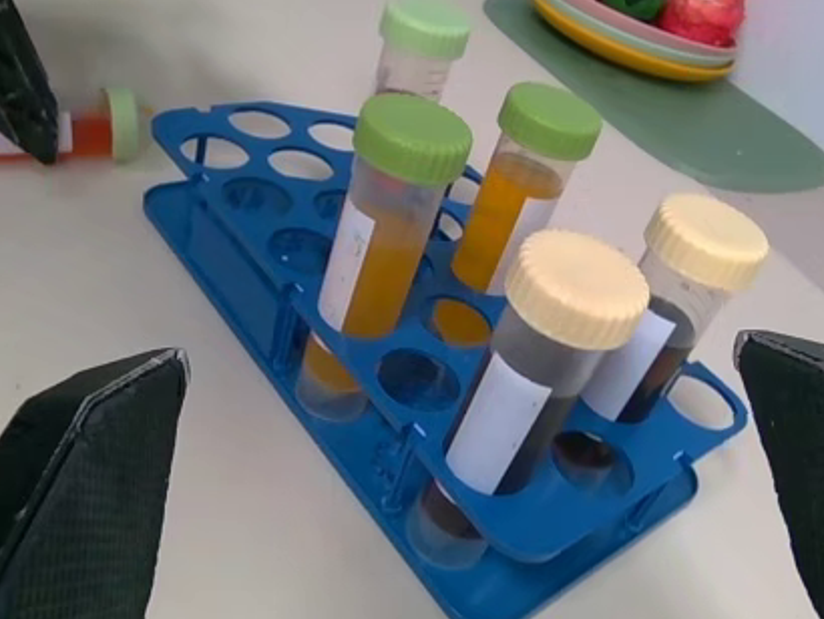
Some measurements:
<question>In the camera's image, would moving the pale green screw cap at pixel 408,137 straight to the right head it toward the pale-yellow cap at pixel 573,286?</question>
<answer>Yes.</answer>
<question>For an arm entering from the left edge of the camera's view, which of the pale-yellow cap at pixel 573,286 or the pale green screw cap at pixel 408,137 is first in line?</question>
<answer>The pale green screw cap.</answer>
